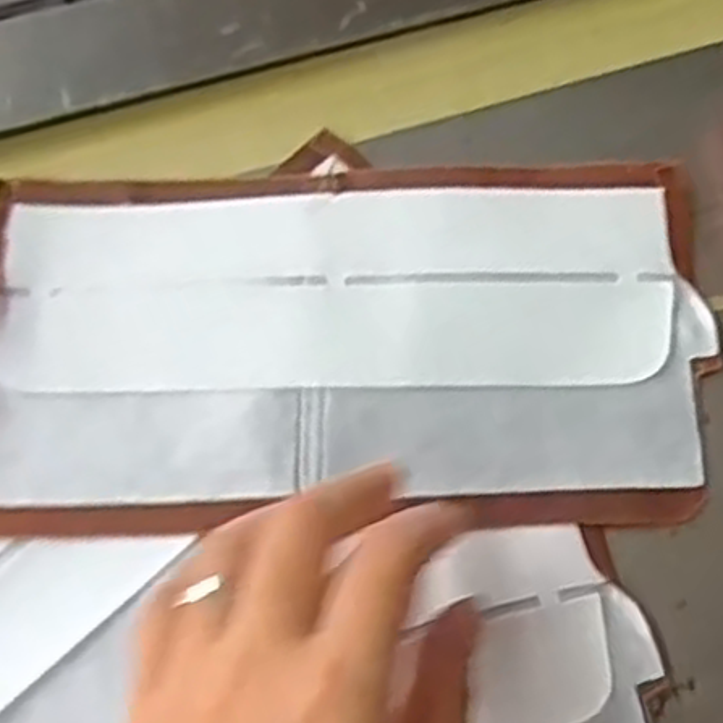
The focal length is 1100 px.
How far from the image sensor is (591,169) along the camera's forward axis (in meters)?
0.375

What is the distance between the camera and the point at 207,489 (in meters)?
0.341

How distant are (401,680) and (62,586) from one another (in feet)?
0.411

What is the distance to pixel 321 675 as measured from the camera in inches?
8.90

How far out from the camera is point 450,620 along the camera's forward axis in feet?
0.862

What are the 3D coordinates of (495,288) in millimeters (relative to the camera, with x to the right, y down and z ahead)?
(44, -23, 359)

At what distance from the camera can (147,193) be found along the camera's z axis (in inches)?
15.26

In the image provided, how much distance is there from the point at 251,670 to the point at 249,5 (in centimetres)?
25.2

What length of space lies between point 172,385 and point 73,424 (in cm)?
3.2

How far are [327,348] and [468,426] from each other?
5.2cm

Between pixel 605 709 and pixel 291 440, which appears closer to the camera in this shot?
pixel 605 709

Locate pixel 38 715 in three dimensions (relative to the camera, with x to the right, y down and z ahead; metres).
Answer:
(-0.090, 0.100, 0.317)

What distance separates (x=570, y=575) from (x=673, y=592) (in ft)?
0.105

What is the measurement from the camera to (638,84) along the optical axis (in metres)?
0.389

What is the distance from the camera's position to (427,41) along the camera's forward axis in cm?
40.2

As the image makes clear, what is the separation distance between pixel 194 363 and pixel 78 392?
36 mm

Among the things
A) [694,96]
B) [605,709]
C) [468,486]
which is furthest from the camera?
[694,96]

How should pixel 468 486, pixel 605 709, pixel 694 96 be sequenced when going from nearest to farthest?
pixel 605 709 < pixel 468 486 < pixel 694 96

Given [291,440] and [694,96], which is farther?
[694,96]

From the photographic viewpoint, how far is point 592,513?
1.062ft

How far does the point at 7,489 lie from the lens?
343mm

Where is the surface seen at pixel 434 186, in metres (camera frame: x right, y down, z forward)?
(0.025, -0.058, 0.377)
